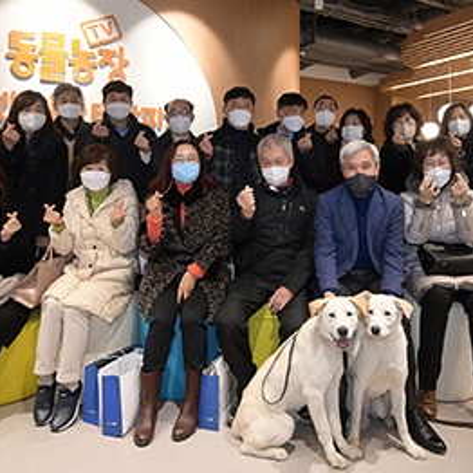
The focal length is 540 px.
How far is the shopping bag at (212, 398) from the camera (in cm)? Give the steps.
Opposite edges: (219, 356), (213, 430)
Physical size ~ 38.0 cm
Size in the image = sqrt((219 - 213)**2 + (430 - 356)**2) = 74 px
Distance from the camera = focal length * physical size / size in the image = 540 * 38.0 / 74 = 277.3 cm
